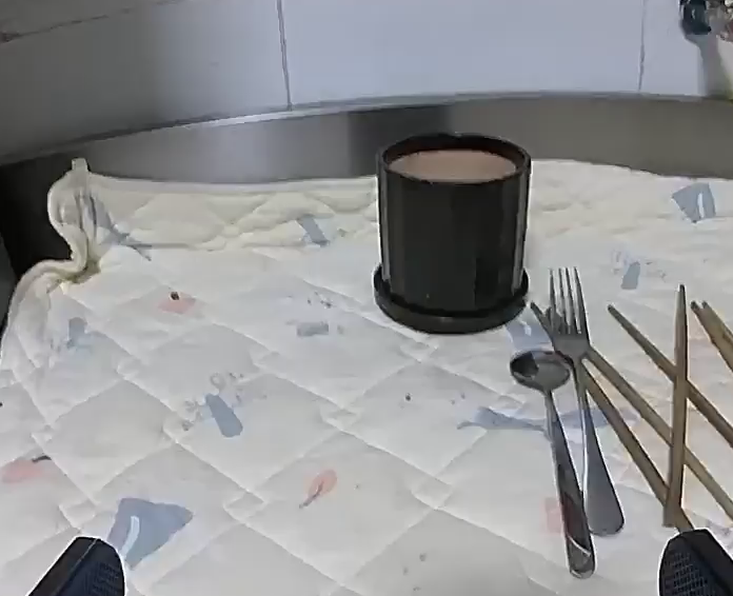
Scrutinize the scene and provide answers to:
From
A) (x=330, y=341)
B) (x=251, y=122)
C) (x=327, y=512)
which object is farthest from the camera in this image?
(x=251, y=122)

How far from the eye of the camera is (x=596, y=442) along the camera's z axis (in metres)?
0.345

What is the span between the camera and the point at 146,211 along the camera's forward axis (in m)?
0.547

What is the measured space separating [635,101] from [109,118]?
0.481 m

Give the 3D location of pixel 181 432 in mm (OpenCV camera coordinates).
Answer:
(-111, 79, 372)

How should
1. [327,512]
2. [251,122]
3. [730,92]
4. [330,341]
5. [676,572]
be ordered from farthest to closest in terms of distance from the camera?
[730,92], [251,122], [330,341], [327,512], [676,572]

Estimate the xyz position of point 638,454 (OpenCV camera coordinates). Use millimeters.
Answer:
(152, 86, 333)

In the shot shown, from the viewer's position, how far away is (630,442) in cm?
34.2

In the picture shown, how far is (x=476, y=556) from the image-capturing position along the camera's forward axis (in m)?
0.288

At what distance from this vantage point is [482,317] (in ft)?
1.438

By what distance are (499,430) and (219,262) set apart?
295mm

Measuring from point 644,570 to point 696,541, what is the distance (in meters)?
0.211

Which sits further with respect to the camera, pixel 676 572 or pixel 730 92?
pixel 730 92

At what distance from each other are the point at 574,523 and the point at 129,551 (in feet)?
0.744

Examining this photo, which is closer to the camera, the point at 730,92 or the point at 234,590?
the point at 234,590

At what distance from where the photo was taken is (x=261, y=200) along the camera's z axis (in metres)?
0.556

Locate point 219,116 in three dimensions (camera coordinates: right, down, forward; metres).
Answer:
(-0.129, -0.161, 0.548)

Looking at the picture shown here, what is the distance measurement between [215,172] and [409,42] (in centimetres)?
20.2

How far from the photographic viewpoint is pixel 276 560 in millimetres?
293

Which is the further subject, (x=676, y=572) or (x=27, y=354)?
(x=27, y=354)

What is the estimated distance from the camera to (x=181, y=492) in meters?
0.332

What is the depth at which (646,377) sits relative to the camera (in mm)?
392

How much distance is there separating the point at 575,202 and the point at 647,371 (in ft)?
0.716
